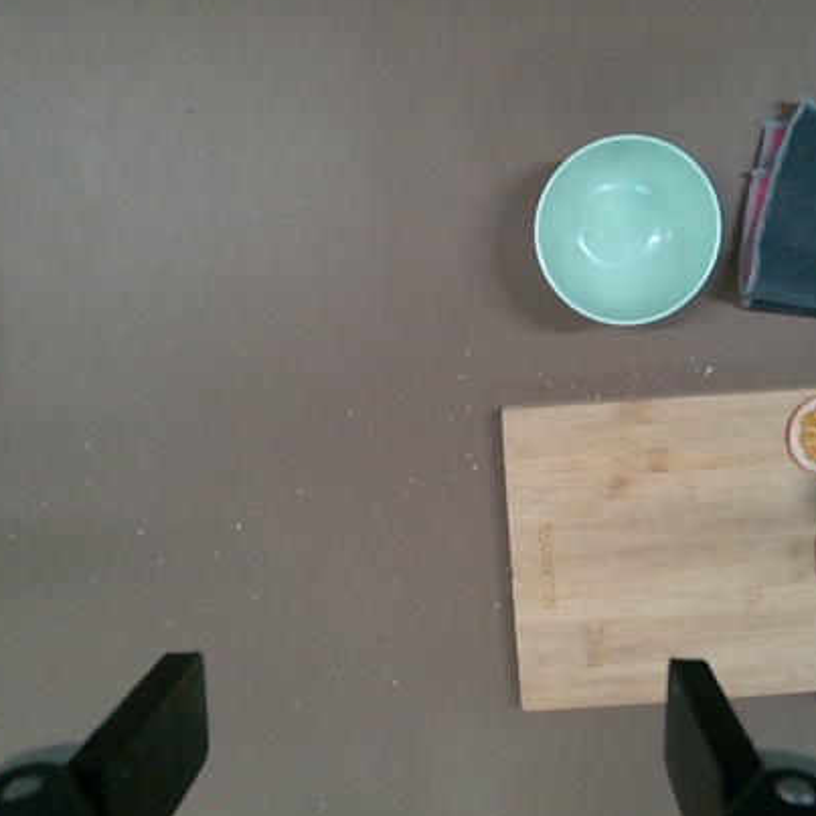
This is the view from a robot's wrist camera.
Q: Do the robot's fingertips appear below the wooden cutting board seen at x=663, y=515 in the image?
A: Yes.
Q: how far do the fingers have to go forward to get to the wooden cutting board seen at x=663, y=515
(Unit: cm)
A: 40.0 centimetres.
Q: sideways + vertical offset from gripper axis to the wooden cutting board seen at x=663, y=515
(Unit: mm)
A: Right: 137 millimetres; down: 77 millimetres.
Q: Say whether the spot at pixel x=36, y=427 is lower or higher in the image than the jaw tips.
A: Higher.
